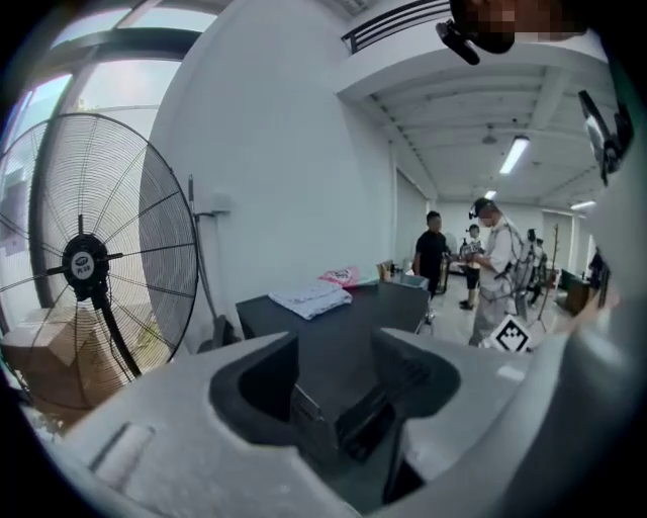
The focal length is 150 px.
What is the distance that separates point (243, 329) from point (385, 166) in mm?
2168

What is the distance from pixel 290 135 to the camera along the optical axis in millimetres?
794

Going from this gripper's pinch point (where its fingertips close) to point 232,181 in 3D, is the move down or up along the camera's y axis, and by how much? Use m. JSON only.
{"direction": "up", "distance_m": 0.415}

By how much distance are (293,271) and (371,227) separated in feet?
3.353

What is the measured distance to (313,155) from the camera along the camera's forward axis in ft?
3.100

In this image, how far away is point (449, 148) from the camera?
1.862m

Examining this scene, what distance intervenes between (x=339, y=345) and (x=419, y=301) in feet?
1.119

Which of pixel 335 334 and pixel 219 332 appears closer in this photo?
pixel 335 334

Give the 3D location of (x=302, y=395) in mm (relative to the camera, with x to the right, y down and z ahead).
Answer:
(-41, 223, 191)

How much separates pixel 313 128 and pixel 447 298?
3.685 metres

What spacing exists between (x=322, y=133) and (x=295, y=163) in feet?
1.306

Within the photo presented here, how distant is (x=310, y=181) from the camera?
961 mm

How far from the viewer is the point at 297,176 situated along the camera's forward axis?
0.882 metres

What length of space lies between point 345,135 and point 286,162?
720 millimetres

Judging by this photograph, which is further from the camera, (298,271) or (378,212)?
(378,212)

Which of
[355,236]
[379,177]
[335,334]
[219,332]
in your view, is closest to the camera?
[335,334]

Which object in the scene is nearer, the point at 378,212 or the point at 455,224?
the point at 378,212

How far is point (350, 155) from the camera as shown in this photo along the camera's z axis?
1.216 metres

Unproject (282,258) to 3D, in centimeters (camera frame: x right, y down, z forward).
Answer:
(-27.3, 1.7, 88.5)

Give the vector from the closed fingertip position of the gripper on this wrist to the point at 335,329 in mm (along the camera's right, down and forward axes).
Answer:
(9, 132, 250)

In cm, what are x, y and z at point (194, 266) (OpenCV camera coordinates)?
(-58.3, 4.8, 53.8)

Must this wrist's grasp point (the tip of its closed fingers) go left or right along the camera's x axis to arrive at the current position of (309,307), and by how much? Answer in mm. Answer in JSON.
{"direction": "left", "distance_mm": 63}

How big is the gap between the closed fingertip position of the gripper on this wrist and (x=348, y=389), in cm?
18.4

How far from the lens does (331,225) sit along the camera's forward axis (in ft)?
3.766

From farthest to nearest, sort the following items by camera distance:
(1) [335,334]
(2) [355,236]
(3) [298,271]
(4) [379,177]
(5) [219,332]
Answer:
(4) [379,177] > (2) [355,236] > (3) [298,271] > (5) [219,332] > (1) [335,334]

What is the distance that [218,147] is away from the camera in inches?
21.38

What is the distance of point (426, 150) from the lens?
214.3 cm
